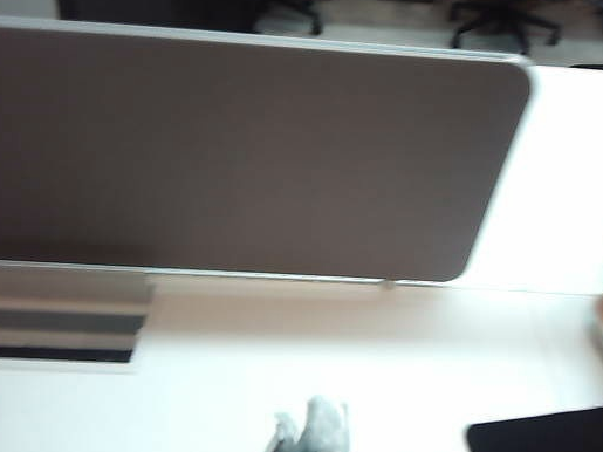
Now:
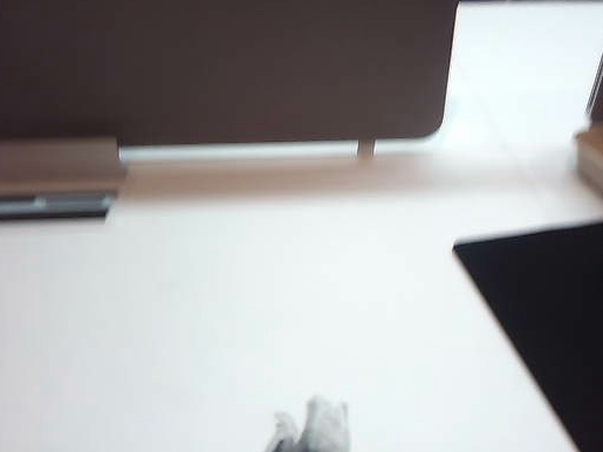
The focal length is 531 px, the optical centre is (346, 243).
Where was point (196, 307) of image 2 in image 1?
out of view
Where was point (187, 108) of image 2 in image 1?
[221, 242]
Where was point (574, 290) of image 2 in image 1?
out of view
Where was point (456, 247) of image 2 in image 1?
[468, 428]
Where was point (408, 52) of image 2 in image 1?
[442, 217]
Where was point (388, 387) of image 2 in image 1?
out of view
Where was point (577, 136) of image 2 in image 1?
[596, 304]
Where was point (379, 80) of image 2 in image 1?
[411, 235]
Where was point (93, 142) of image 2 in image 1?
[126, 270]
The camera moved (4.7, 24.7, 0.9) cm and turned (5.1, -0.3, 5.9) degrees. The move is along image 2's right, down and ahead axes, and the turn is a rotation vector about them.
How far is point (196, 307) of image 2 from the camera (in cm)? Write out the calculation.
In image 1: out of view, so can't triangulate
Depth by eye ~ 51.4 cm
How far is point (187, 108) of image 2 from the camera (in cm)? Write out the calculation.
In image 1: (221, 242)
Lens distortion: small
With the camera's turn undone = (221, 242) rotated by (-5.1, 0.3, -5.9) degrees = (226, 302)
Shift in y = 302 - 108 = 194 px
Pixels from centre = 302 - 243 = 59 px
Depth = (focal length * move down - pixels from centre * move ahead) / shift = (531 * 24.7 - 59 * 0.9) / 194 = (13115.7 - 53.1) / 194 = 13062.6 / 194 = 67.3 cm
